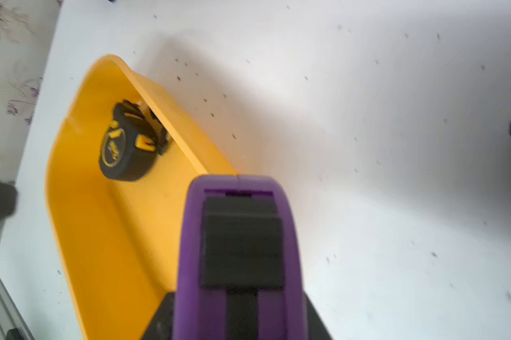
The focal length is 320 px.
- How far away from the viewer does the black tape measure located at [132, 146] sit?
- about 30.0 cm
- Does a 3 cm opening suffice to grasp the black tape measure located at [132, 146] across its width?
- no
